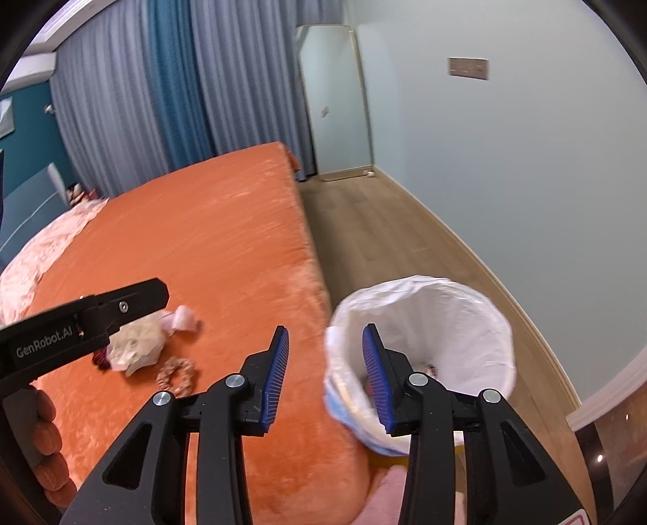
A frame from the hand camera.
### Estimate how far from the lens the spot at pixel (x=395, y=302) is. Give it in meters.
about 0.35 m

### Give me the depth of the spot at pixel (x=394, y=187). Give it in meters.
about 1.78 m

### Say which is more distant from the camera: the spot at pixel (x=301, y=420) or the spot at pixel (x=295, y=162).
the spot at pixel (x=295, y=162)

